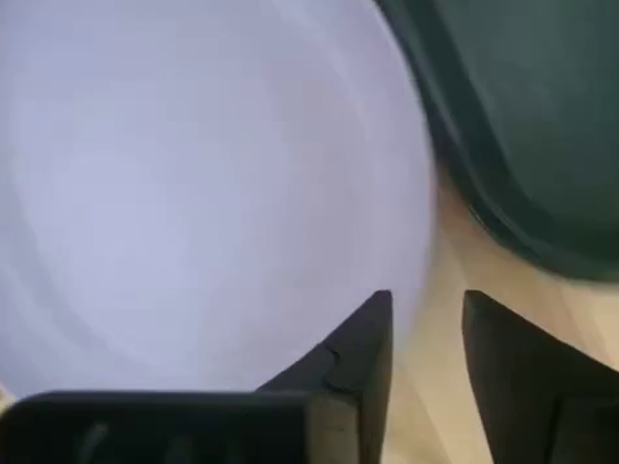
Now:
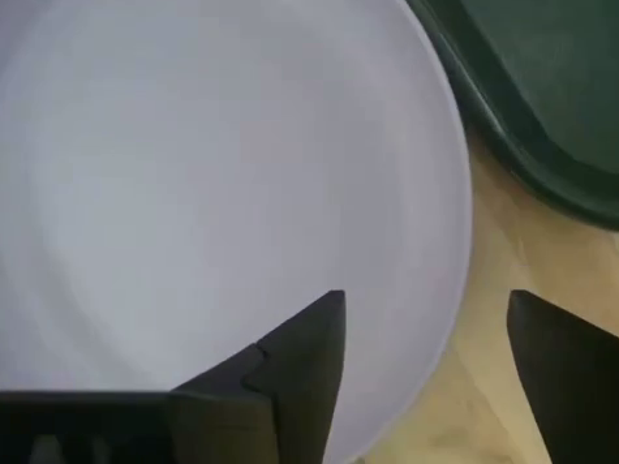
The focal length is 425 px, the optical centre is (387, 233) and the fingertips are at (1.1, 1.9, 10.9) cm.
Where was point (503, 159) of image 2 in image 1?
[465, 194]
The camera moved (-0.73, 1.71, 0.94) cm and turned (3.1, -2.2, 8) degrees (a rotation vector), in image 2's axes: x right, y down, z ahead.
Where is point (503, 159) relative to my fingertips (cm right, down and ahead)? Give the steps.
In image 1: (465, 194)
Lens distortion: small
With the camera's turn undone = (465, 194) rotated by (-3.1, 2.2, -8) degrees = (477, 205)
Shift in y = 205 - 159 = 46 px
Pixels from centre = 205 - 233 = -28 px
Depth = (focal length · move down - pixels from centre · move ahead) / shift = (425 · 1.71 - (-28) · 0.94) / 46 = (726.75 - (-26.32)) / 46 = 753.07 / 46 = 16.4 cm
Right of the camera = (x - centre x) · depth / focal length = (503 - 387) · 16.4 / 425 = 4.5 cm
Down from the camera = (y - centre y) · depth / focal length = (159 - 233) · 16.4 / 425 = -2.9 cm
From the fingertips = (right, down, depth) - fingertips = (4.5, -2.9, 16.4) - (1.1, 1.9, 10.9) = (3.4, -4.8, 5.5) cm
Between the fingers? no
